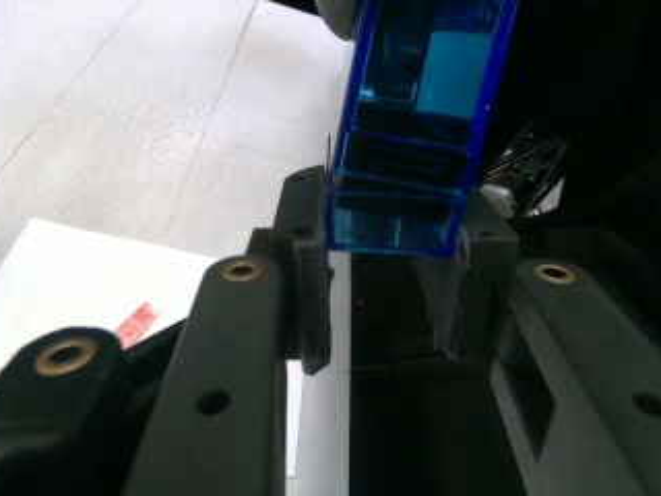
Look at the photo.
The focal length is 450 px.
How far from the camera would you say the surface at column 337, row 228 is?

The camera is 9.7 cm from the surface at column 337, row 228.

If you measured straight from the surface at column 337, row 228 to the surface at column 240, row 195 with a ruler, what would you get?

That's roughly 20.2 cm.

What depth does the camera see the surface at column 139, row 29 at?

It's about 37.2 cm away.

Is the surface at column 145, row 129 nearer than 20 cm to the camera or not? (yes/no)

no

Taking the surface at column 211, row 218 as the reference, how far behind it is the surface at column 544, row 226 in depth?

About 10.7 cm further away.

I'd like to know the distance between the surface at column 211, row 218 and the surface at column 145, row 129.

Approximately 8.6 cm.

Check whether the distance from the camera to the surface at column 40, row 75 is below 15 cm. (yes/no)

no

